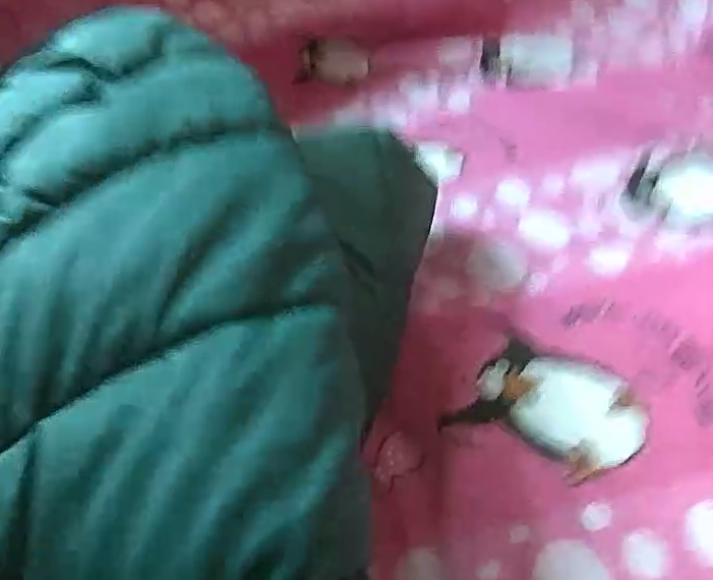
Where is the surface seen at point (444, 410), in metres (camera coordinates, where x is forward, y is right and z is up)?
(0.169, 0.025, -0.032)

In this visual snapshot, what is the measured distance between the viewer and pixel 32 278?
11.4 cm

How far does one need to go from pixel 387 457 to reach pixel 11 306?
10.2 cm

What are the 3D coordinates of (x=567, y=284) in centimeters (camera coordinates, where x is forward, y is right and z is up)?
(19.2, 6.7, 0.5)

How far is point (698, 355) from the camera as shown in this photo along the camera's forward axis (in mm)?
161

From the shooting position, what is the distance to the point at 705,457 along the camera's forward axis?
14.0cm

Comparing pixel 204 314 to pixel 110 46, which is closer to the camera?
pixel 204 314

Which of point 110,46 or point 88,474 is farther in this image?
point 110,46

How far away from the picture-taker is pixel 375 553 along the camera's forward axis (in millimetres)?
146

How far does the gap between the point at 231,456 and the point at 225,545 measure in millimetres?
13

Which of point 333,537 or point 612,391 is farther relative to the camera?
point 612,391

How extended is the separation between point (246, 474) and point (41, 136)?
0.108 m

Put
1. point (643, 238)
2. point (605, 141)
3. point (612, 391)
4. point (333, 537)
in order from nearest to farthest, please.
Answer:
point (333, 537), point (612, 391), point (643, 238), point (605, 141)

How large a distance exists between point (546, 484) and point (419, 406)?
0.043 m

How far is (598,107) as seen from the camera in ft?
0.873

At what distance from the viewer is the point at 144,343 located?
10.1cm

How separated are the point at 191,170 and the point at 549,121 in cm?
19.4

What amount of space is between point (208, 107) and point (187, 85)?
0.48 inches

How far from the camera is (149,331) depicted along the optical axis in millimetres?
102

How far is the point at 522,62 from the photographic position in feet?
1.014

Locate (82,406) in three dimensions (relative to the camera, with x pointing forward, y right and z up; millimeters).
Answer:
(96, -45, -19)

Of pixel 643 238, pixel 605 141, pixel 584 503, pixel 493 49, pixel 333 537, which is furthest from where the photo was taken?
pixel 493 49

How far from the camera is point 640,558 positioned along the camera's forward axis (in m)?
0.127
